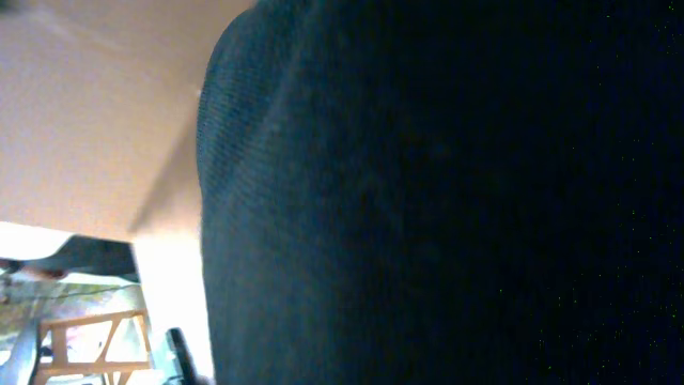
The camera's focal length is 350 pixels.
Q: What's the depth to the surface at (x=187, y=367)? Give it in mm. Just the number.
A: 534
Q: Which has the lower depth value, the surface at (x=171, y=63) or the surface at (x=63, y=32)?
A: surface at (x=63, y=32)
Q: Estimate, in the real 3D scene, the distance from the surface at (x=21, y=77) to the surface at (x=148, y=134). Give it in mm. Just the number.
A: 220
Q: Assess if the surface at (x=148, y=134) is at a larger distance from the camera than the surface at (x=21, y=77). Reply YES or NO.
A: YES
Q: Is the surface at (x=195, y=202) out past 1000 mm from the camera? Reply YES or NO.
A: NO
